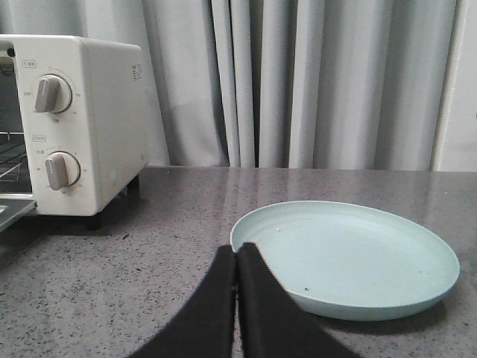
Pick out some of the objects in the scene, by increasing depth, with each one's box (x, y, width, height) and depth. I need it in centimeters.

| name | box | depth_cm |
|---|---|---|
| light green plate | [231, 201, 229, 120] | 35.0 |
| white toaster oven | [0, 35, 148, 195] | 35.7 |
| white curtain | [0, 0, 456, 170] | 66.7 |

